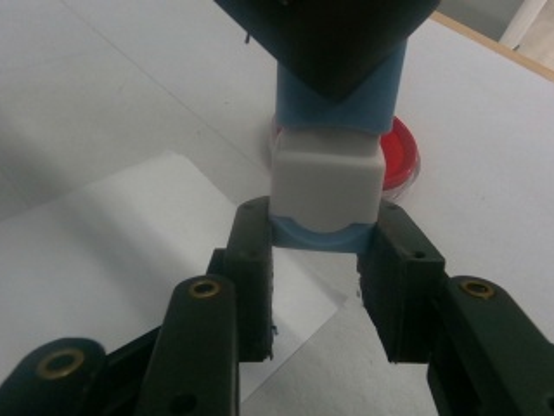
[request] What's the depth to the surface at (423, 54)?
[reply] 31.5 centimetres
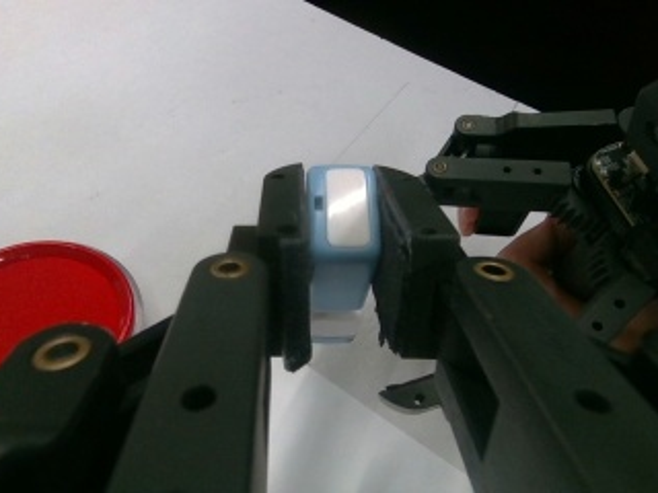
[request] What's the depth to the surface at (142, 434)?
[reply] 4.7 centimetres
